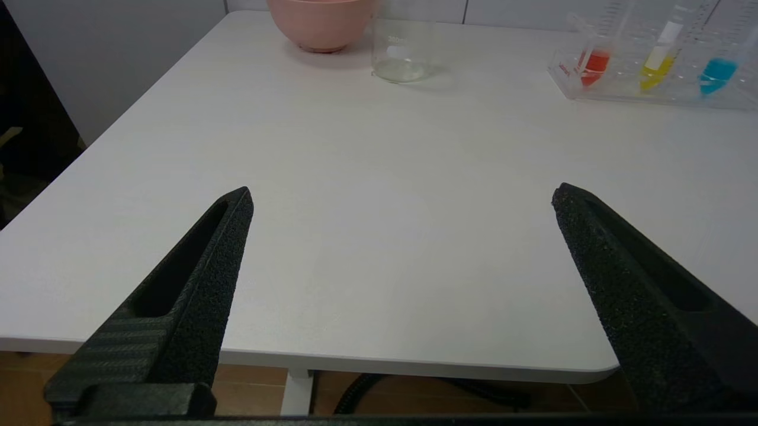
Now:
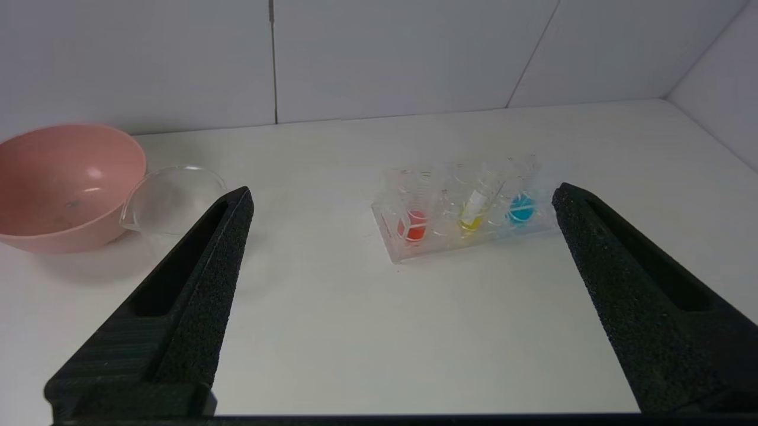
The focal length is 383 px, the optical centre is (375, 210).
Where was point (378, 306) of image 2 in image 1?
[549, 116]
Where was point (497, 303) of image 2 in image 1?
[682, 138]
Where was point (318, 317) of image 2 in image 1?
[493, 110]
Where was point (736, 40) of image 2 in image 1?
out of view
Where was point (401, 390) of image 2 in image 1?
[571, 164]
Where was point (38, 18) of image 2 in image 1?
out of view
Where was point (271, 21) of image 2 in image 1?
out of view
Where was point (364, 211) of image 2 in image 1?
[539, 65]
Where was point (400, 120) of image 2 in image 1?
[577, 25]
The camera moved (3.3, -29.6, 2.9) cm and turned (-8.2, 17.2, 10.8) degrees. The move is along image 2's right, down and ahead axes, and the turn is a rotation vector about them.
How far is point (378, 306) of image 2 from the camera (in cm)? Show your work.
In image 1: (549, 116)
Lens distortion: small
Corrected for the turn = (549, 116) rotated by (8.2, -17.2, -10.8) degrees = (405, 45)
Shift in y = 45 - 306 = -261 px
Pixels from centre = 45 - 210 = -165 px
Depth = (focal length × move down - pixels from centre × move ahead) / shift = (383 × (-29.6) - (-165) × 2.9) / (-261) = (-11336.8 - (-478.5)) / (-261) = -10858.3 / (-261) = 41.6 cm
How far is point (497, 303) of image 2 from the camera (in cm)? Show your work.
In image 1: (682, 138)
Lens distortion: small
Corrected for the turn = (682, 138) rotated by (8.2, -17.2, -10.8) degrees = (515, 56)
Shift in y = 56 - 303 = -247 px
Pixels from centre = 56 - 210 = -154 px
Depth = (focal length × move down - pixels from centre × move ahead) / shift = (383 × (-29.6) - (-154) × 2.9) / (-247) = (-11336.8 - (-446.6)) / (-247) = -10890.2 / (-247) = 44.1 cm
